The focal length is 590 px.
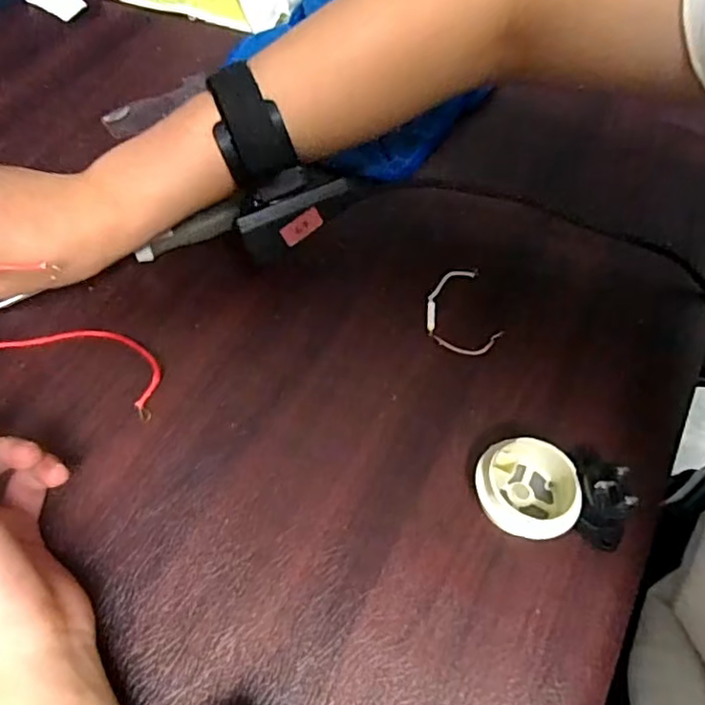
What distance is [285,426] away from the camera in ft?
1.004

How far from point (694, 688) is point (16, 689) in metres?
0.262

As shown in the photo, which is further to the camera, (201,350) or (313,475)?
(201,350)

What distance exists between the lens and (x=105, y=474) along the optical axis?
28.4 centimetres

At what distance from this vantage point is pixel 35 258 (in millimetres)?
273

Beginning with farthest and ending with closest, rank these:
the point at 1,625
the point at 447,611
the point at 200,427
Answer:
the point at 200,427 → the point at 447,611 → the point at 1,625

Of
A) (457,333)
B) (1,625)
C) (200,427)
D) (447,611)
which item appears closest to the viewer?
(1,625)

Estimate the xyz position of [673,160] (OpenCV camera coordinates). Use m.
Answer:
(0.208, -0.126, 0.415)

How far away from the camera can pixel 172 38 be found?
488mm

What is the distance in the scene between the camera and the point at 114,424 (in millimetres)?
296

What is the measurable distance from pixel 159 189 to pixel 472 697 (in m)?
0.274

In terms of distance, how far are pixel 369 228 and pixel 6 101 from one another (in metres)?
0.297

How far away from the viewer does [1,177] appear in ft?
0.878

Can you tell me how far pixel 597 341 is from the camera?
36.0 centimetres

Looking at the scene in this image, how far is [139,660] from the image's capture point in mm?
244

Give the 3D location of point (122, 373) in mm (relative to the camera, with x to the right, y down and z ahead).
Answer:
(-124, 12, 310)

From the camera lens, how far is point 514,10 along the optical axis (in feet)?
0.920

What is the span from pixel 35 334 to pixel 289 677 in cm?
22.4

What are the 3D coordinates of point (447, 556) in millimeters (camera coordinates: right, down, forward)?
(43, 95, 282)

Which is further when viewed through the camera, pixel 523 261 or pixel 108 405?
pixel 523 261

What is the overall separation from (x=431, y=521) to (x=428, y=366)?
86 millimetres

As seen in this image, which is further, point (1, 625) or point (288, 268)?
point (288, 268)

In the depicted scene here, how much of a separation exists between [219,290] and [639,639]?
28.2 cm
